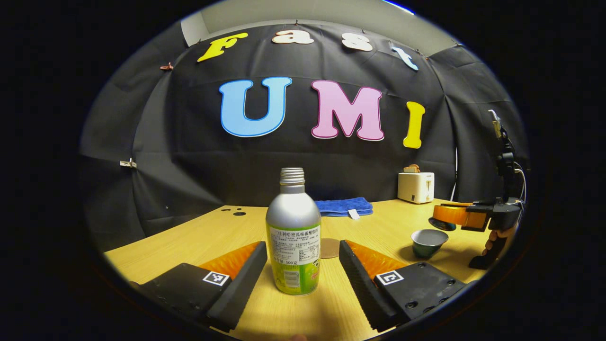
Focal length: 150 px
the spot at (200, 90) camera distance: 50.0 cm
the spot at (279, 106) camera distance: 55.5 cm
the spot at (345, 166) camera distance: 63.1 cm
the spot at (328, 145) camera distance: 60.7 cm
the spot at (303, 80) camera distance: 55.2 cm
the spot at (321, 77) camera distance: 55.5 cm
